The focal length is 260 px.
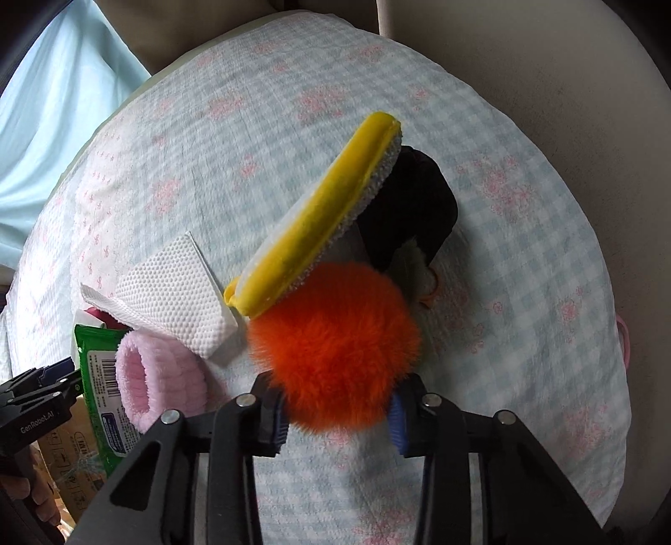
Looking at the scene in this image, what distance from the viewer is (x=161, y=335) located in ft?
0.468

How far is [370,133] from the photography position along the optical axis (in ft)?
0.234

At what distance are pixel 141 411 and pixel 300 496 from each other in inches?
4.72

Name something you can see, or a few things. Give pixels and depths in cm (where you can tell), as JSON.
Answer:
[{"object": "orange pompom", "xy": [335, 330], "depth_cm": 9.3}, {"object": "pink ring", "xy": [626, 339]}, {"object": "yellow-rimmed round sponge", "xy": [318, 226], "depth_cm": 7.2}, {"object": "beige wall", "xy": [545, 63]}]

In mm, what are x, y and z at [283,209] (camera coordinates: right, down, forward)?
(-37, -54, 171)

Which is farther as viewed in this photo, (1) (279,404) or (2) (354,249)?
(2) (354,249)

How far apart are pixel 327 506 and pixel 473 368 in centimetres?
13.1

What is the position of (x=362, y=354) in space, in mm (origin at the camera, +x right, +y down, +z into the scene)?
(9, 24, 90)

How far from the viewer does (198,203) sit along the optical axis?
0.612ft

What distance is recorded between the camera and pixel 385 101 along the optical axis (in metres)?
0.175

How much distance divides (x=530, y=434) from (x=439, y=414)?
1.34 inches

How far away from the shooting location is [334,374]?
3.44 inches

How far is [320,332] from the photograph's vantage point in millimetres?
93

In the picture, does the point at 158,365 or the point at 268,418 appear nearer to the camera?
the point at 268,418

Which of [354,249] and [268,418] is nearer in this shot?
[268,418]

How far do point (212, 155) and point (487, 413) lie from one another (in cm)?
29.6

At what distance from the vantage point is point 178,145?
213 mm

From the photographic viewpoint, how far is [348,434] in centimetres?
13.5
